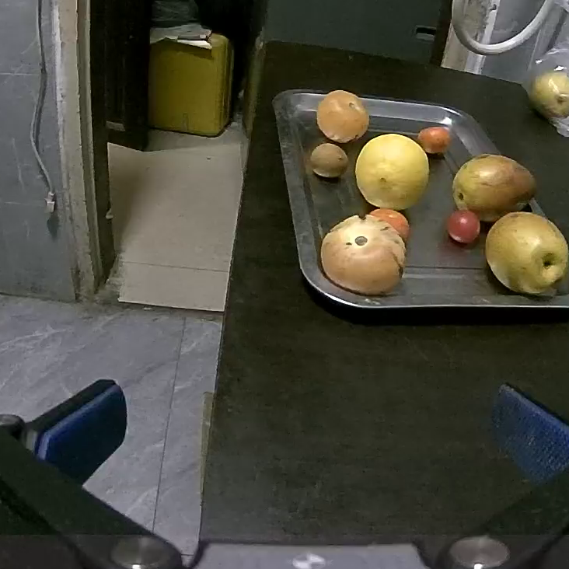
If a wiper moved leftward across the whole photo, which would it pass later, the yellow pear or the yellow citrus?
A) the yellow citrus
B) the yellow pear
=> A)
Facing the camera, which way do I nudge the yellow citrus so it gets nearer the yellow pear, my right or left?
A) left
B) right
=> A)
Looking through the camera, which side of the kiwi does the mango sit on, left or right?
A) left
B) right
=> B)
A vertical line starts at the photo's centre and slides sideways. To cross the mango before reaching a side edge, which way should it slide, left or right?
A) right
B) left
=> A)
